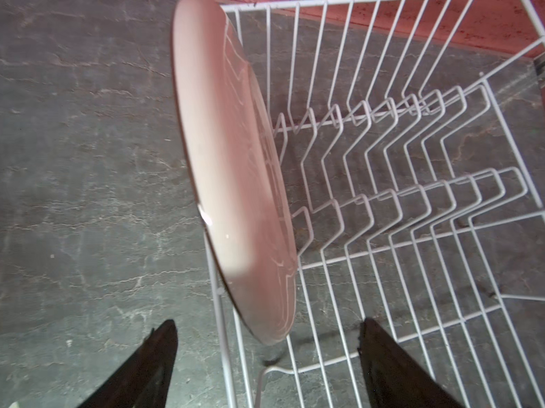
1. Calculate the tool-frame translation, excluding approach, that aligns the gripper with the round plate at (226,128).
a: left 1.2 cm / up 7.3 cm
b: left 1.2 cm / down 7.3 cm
a
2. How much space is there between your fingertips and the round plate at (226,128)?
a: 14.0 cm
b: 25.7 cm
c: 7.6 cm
c
